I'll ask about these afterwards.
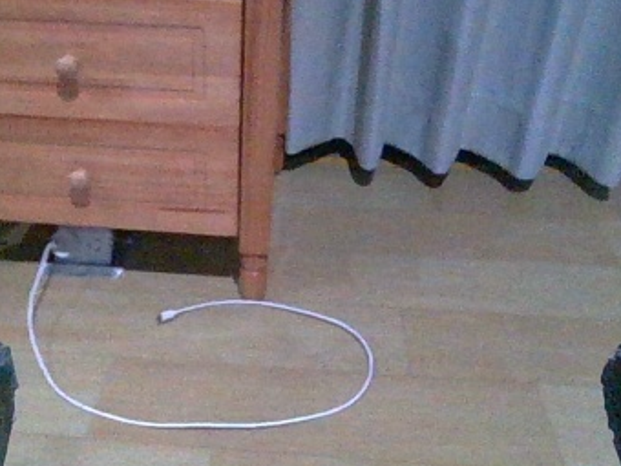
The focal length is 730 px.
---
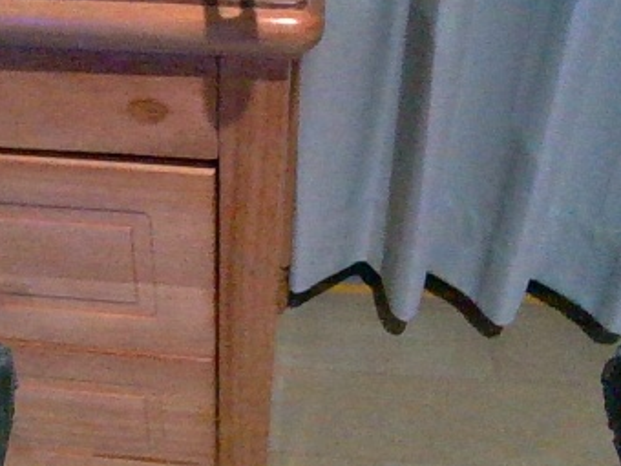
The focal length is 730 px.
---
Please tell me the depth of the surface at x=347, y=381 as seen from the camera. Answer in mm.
929
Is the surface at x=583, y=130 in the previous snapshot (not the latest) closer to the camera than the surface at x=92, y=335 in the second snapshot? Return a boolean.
false
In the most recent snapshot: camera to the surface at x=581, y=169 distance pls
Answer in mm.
874
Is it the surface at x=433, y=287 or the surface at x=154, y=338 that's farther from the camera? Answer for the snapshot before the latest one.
surface at x=433, y=287
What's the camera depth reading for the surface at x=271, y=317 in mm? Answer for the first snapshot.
968
